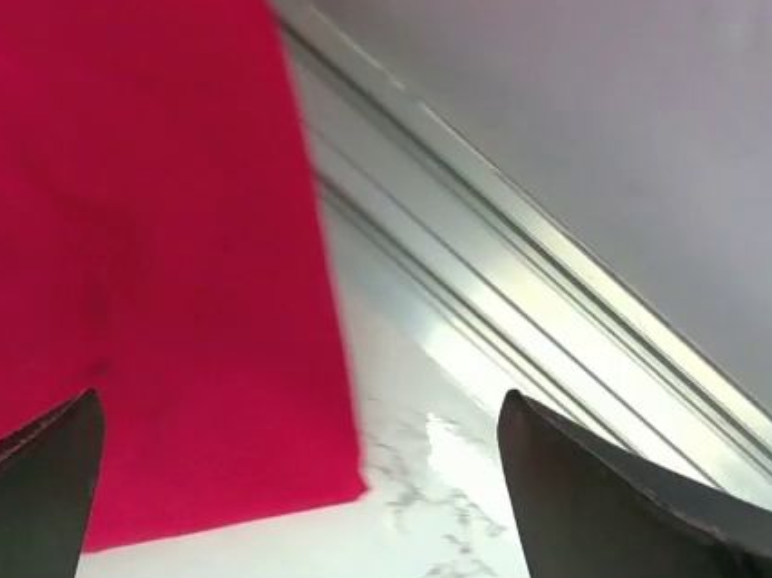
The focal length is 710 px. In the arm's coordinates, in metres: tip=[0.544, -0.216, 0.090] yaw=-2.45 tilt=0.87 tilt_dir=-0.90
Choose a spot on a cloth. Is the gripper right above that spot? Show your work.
Cloth: pixel (22, 182)
Going straight down, the gripper lands at: (295, 385)
Offset right in the image ≈ -0.084 m
Offset up in the image ≈ 0.063 m
Image right, in the arm's axes = (cos(yaw), sin(yaw)) = (cos(-2.45), sin(-2.45)) = (-0.770, -0.638)
Image up, in the arm's axes = (-sin(yaw), cos(yaw)) = (0.638, -0.770)
Move = offset right * image right + offset up * image up = -0.084 * (-0.770, -0.638) + 0.063 * (0.638, -0.770) = (0.105, 0.005) m
Goal = tip + move = (0.544, -0.216) + (0.105, 0.005) = (0.649, -0.211) m
Distance to move = sqrt(0.105^2 + 0.005^2) = 0.105 m
Lined up (within 0.02 m)? 0.105 >= 0.02, so no
